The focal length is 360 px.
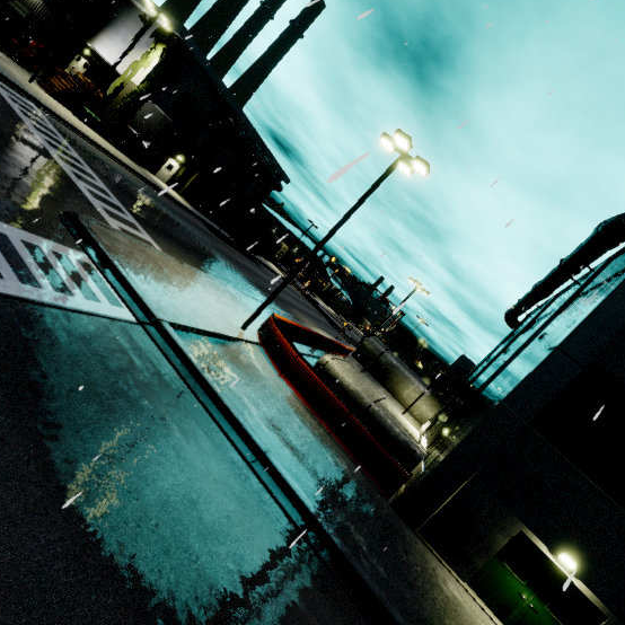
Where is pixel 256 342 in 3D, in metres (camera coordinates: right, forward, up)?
(-2.36, 15.43, -1.29)

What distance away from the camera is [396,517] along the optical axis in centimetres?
1160

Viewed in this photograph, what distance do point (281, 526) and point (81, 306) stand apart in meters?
6.33

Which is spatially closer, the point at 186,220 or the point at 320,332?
the point at 186,220

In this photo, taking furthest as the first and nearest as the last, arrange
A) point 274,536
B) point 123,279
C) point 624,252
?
point 624,252, point 123,279, point 274,536

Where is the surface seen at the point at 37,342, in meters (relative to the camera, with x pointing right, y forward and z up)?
(-4.62, 6.27, -0.51)

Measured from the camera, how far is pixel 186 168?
37.9 meters

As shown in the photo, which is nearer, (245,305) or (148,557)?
(148,557)

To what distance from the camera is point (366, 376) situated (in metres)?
20.0

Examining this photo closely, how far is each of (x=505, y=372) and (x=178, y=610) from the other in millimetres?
17066

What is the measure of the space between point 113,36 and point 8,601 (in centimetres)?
4138

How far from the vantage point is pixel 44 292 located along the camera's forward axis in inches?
298

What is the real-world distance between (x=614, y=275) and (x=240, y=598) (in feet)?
58.3

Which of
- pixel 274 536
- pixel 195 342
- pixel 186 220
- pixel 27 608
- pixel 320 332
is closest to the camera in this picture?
pixel 27 608

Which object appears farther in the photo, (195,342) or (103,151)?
(103,151)

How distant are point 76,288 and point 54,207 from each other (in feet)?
15.7

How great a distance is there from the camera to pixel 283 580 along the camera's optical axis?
5945 millimetres

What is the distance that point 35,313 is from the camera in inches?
269

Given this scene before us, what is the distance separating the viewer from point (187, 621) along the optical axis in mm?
4308

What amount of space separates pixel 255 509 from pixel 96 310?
5641 millimetres

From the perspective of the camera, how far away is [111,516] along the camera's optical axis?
469 cm

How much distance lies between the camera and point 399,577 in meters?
9.30

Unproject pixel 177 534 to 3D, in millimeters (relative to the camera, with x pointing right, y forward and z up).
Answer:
(-1922, 5190, -3177)
